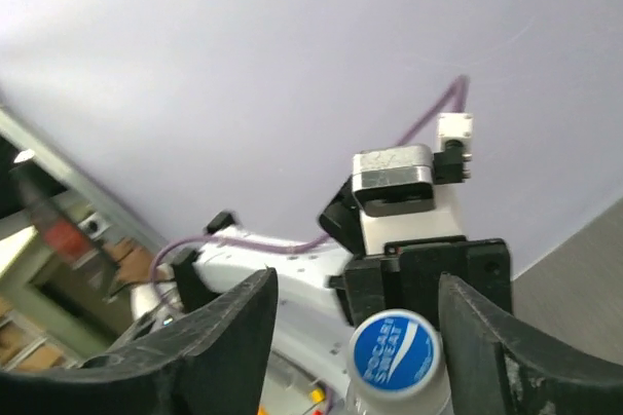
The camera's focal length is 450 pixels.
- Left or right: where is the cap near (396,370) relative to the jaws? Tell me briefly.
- I'd say right.
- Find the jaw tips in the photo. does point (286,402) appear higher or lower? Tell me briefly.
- In the photo, point (286,402) appears lower than the jaw tips.
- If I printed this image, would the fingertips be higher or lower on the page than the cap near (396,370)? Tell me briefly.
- The fingertips are higher in the image.
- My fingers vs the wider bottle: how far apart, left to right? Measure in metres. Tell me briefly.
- Just about 0.013m to the right.
